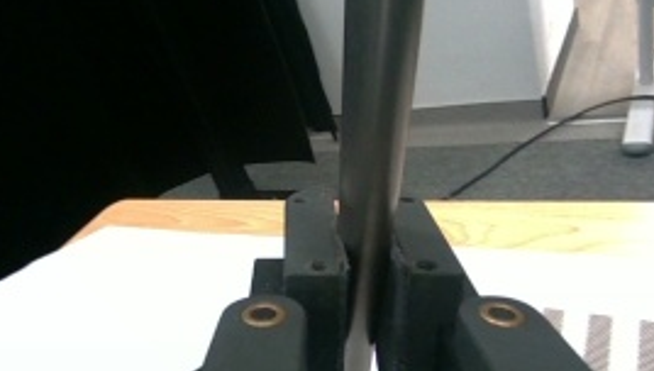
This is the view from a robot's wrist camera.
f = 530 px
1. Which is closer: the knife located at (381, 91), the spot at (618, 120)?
The knife located at (381, 91) is closest.
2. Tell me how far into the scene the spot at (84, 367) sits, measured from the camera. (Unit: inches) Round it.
It's about 15 in away.
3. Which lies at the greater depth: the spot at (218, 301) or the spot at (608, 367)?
The spot at (218, 301) lies farther out.
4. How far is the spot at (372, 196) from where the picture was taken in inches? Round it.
Looks like 3 in.
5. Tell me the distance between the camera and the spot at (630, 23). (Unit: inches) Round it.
The spot at (630, 23) sits about 84 in away.
